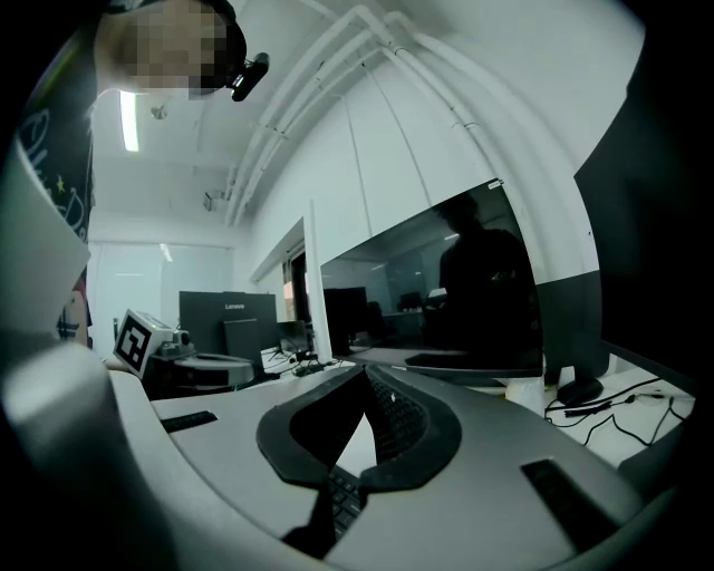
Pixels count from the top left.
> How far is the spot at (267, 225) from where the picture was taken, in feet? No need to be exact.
6ft
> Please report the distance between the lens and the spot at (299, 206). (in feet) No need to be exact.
4ft
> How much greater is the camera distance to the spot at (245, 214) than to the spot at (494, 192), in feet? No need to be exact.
8ft
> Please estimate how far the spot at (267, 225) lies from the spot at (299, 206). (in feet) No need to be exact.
3ft
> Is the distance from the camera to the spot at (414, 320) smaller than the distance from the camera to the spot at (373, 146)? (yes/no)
yes
